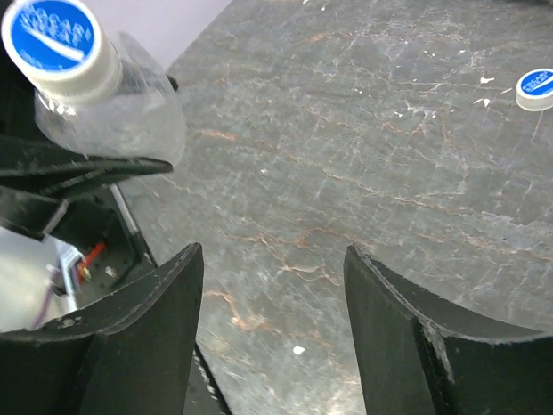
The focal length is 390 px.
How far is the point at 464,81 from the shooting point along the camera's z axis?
13.47 inches

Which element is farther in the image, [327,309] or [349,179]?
[349,179]

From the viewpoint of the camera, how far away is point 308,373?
0.290 metres

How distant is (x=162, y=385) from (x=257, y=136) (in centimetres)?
38.1

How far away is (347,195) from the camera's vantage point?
348 mm

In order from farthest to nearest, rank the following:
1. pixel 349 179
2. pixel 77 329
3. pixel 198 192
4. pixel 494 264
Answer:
pixel 198 192, pixel 349 179, pixel 494 264, pixel 77 329

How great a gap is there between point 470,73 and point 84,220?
0.453 m

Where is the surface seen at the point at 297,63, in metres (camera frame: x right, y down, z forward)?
(0.027, -0.181, 0.483)

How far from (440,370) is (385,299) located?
0.031 metres

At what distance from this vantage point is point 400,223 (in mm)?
310

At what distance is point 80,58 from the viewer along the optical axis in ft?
0.402

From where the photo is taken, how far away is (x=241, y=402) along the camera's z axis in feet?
1.006

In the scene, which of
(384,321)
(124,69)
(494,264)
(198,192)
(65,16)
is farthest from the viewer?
(198,192)

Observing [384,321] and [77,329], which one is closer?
[77,329]

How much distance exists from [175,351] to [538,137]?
11.82 inches

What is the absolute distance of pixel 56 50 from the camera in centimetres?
12.0

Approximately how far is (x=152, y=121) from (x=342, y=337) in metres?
0.208

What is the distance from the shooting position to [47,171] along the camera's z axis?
201mm

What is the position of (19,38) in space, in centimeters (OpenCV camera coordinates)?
(-7.9, -5.2, 11.8)

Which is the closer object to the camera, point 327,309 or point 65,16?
point 65,16

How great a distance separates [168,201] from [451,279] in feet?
1.114

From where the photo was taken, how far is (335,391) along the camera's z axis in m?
0.274

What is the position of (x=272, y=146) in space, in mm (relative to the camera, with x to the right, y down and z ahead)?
(-4, -68, 433)
